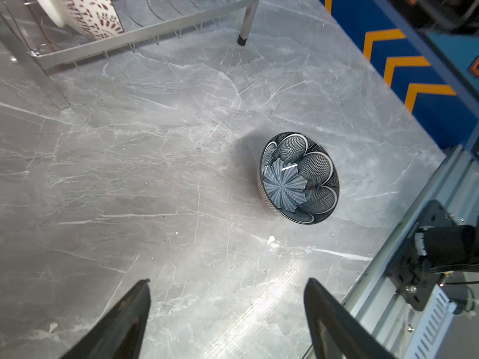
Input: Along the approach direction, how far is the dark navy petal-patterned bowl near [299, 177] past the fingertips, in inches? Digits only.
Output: 8.2
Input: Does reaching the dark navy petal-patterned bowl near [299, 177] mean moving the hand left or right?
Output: right
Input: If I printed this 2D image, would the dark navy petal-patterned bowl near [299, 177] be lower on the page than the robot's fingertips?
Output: no
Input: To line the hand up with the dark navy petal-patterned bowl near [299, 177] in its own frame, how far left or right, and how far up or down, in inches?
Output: right 4.2, down 2.0
